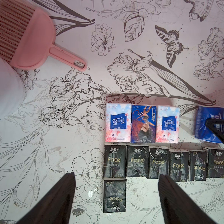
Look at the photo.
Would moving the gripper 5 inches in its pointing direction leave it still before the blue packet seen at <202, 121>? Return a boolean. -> True
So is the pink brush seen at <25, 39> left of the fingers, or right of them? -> Going by the photo, left.
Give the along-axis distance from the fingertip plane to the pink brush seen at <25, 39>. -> 8.6 inches forward.
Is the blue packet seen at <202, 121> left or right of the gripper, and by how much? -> It comes to 7.2 inches right.
